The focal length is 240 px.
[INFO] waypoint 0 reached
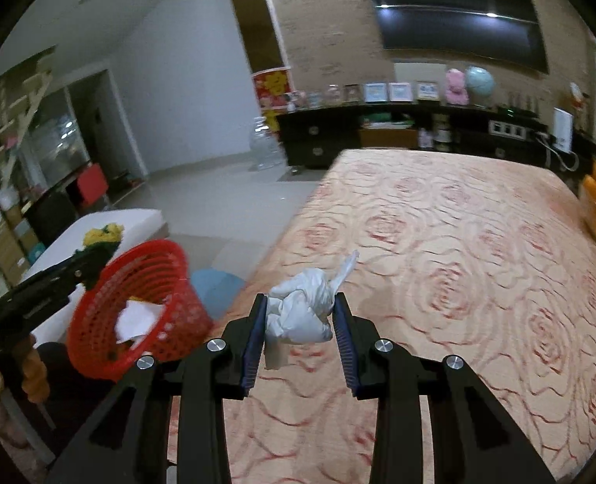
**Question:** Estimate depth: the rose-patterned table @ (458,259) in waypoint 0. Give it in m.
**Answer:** 0.245m.

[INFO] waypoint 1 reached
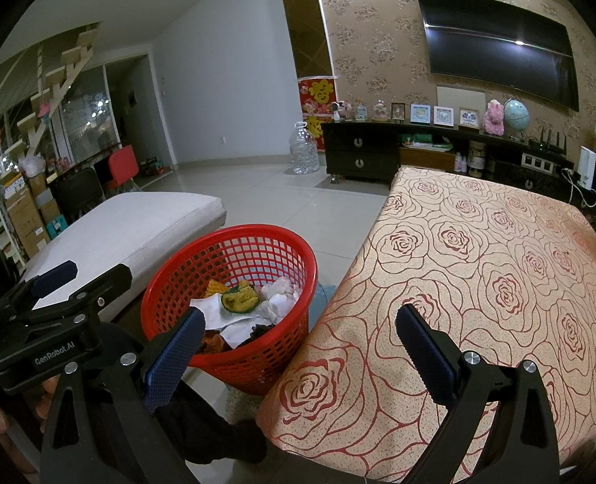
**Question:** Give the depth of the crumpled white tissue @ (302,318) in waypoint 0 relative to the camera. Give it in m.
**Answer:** 0.105m.

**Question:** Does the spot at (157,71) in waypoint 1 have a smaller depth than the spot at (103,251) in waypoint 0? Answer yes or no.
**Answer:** No.

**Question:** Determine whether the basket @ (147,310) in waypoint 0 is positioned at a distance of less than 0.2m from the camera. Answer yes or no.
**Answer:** No.

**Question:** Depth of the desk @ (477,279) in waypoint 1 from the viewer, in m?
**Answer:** 0.264m.

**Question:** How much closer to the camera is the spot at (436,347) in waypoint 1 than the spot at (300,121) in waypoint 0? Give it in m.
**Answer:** 1.254m.

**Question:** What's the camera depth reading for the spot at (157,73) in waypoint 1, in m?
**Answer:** 2.382m.

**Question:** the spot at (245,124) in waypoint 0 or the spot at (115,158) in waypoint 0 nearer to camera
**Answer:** The spot at (245,124) in waypoint 0.

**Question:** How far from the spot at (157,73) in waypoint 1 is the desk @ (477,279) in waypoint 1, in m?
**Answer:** 4.000m.

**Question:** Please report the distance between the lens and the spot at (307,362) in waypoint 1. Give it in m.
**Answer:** 0.222m.

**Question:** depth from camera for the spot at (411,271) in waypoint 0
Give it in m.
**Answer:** 0.253m.

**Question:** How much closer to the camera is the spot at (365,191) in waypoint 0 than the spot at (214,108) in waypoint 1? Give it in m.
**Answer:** 1.876m.

